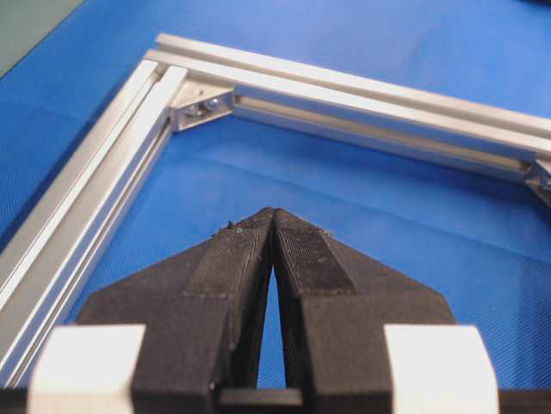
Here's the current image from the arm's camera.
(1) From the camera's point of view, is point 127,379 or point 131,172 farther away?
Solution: point 131,172
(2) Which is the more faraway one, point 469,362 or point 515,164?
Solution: point 515,164
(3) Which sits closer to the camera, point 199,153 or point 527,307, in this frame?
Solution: point 527,307
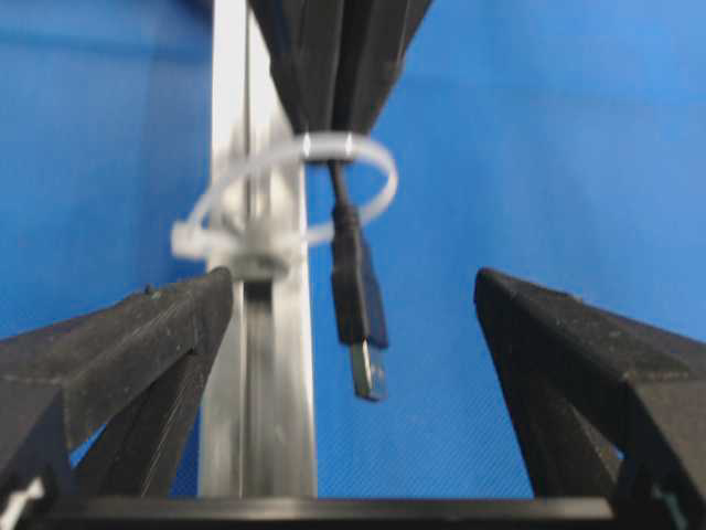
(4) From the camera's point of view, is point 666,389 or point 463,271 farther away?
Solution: point 463,271
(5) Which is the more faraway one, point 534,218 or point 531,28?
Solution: point 531,28
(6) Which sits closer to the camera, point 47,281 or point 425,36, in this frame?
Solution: point 47,281
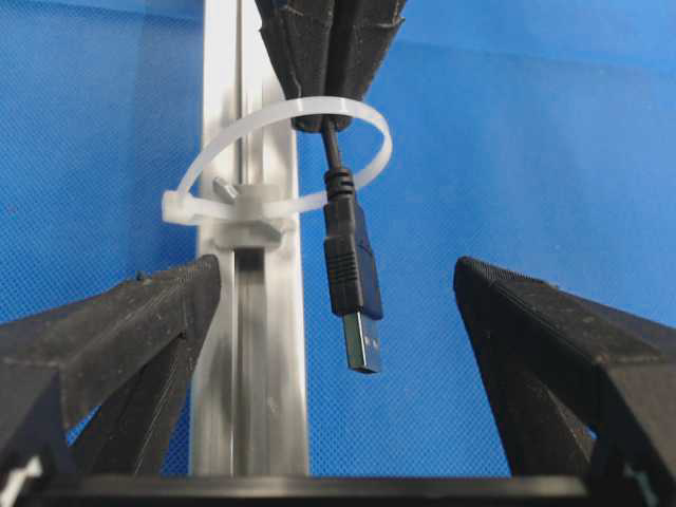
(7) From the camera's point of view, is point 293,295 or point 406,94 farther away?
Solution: point 406,94
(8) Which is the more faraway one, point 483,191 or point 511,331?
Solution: point 483,191
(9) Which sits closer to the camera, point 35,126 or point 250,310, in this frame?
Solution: point 250,310
